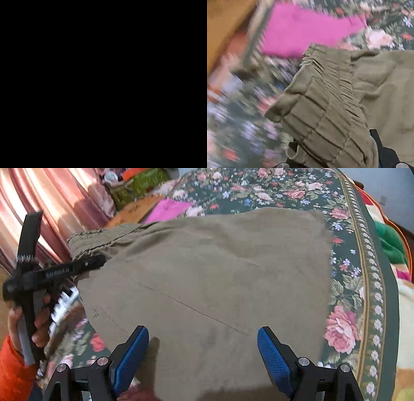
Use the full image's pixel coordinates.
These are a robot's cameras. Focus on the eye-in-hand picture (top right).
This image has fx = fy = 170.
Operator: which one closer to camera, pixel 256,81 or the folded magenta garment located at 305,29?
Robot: Pixel 256,81 is closer.
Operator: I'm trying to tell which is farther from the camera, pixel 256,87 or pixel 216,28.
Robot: It would be pixel 216,28.
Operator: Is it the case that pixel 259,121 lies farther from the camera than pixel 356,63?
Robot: Yes
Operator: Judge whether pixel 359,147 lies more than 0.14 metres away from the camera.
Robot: No
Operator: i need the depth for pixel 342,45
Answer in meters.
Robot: 0.298 metres or so.
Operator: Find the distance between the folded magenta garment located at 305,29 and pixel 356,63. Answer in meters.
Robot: That's roughly 0.225 metres.
